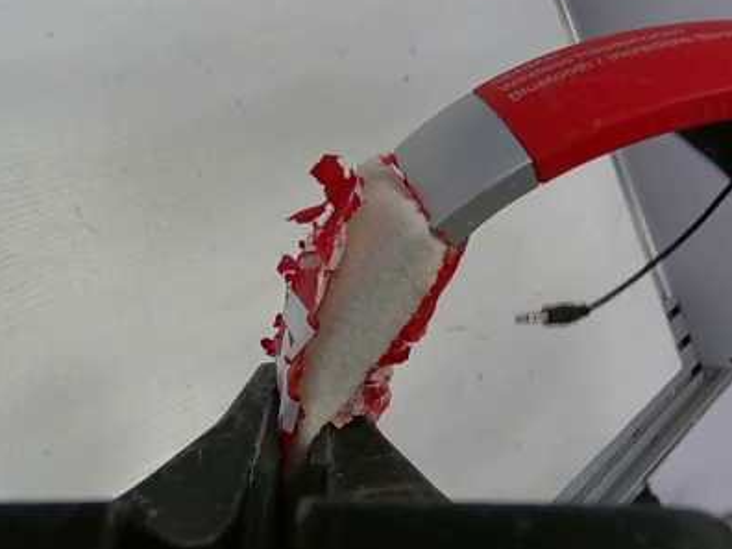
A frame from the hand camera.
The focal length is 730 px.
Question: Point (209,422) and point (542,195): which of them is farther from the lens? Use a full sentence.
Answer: Comparing point (542,195) and point (209,422), the more distant object is point (542,195).

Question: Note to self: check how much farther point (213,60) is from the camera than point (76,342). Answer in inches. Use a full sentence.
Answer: Compared with point (76,342), point (213,60) is farther from the lens by 2.6 inches.

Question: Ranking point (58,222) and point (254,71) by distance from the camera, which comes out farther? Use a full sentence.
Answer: In terms of distance to the camera, between point (58,222) and point (254,71) the larger belongs to point (254,71).

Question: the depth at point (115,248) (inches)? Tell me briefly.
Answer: Point (115,248) sits 13.0 inches from the camera.

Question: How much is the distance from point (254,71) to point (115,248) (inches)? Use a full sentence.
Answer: The actual distance between point (254,71) and point (115,248) is close to 5.0 inches.

